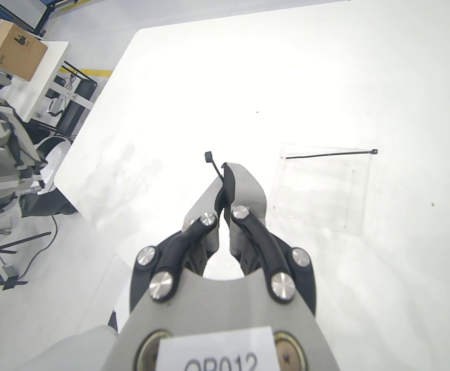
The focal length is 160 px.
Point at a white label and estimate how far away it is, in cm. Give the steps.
Pixel: (249, 349)
Edge pixels: (159, 348), (275, 348)
Apparent size = 275 - 159 = 116 px
Real size: about 3.4 cm
Depth = focal length * real size / apparent size = 160 * 3.4 / 116 = 4.7 cm
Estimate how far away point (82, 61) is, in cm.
227.6
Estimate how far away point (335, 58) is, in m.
0.252
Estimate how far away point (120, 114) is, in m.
0.449
